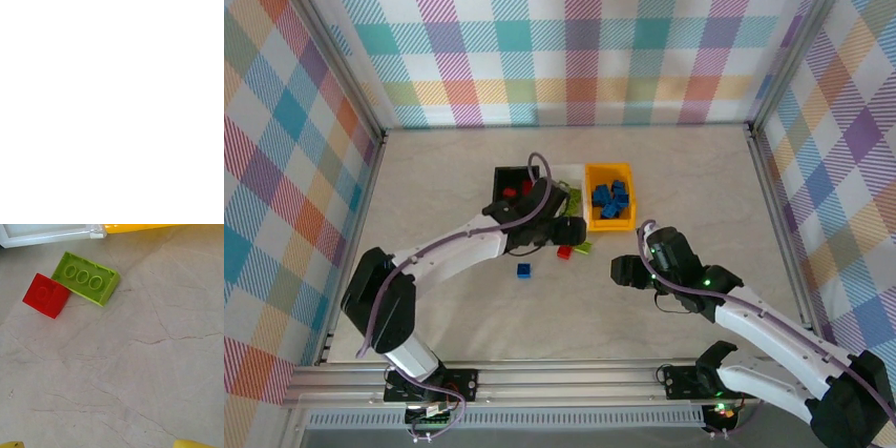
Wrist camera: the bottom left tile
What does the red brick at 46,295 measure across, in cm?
I'd put it at 3.8 centimeters.

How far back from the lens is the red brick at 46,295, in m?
Around 0.245 meters.

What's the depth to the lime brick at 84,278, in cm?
Maybe 24.6 centimeters.

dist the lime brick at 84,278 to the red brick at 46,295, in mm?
About 39 millimeters, straight-line.

